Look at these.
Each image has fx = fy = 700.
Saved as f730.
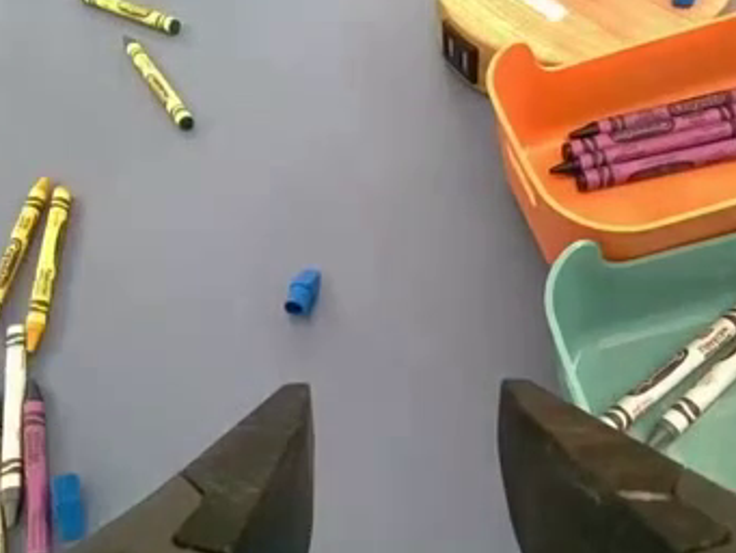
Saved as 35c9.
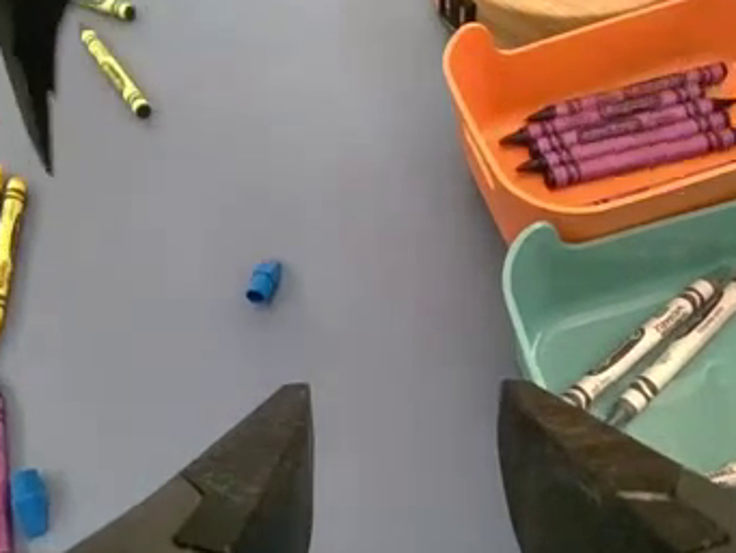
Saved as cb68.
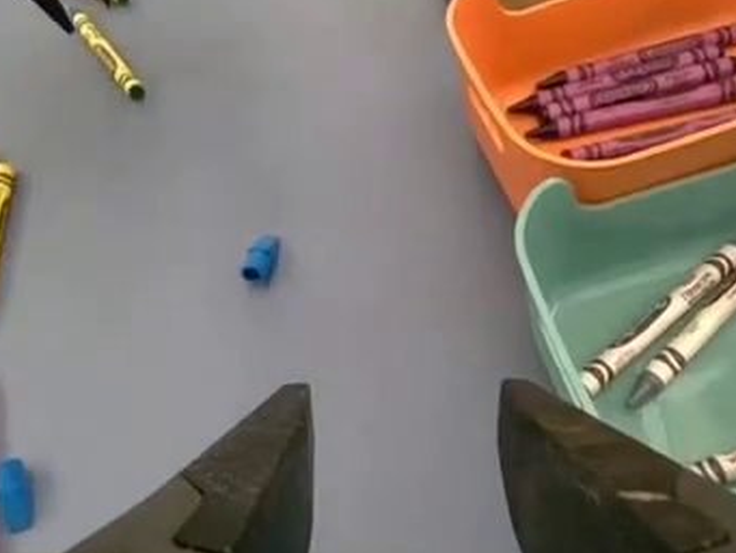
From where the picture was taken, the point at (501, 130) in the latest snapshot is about 23.9 centimeters away.
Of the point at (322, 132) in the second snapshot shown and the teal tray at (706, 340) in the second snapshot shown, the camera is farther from the point at (322, 132) in the second snapshot shown.
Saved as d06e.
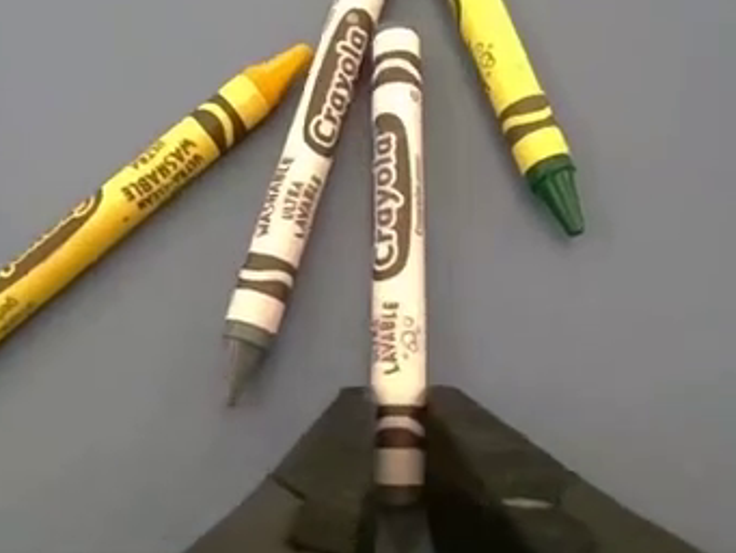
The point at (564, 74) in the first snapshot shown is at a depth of 30.7 centimeters.
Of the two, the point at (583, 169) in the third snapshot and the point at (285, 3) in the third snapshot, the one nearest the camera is the point at (583, 169) in the third snapshot.
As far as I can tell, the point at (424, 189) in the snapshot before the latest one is 29.8 centimeters from the camera.
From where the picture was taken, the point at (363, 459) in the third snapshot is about 23.8 centimeters away.
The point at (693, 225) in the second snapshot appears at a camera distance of 25.7 centimeters.
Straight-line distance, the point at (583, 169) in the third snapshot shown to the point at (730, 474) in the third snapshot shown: 10.2 centimeters.
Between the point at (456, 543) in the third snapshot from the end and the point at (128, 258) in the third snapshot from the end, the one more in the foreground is the point at (456, 543) in the third snapshot from the end.
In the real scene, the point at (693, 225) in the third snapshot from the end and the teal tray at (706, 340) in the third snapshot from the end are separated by 4.2 centimeters, point to point.
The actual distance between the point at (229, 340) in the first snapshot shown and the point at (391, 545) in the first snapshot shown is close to 11.1 centimeters.
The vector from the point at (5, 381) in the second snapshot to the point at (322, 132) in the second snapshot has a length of 18.4 centimeters.
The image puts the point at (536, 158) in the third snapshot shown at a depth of 22.3 centimeters.
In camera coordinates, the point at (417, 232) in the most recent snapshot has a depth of 11.4 centimeters.
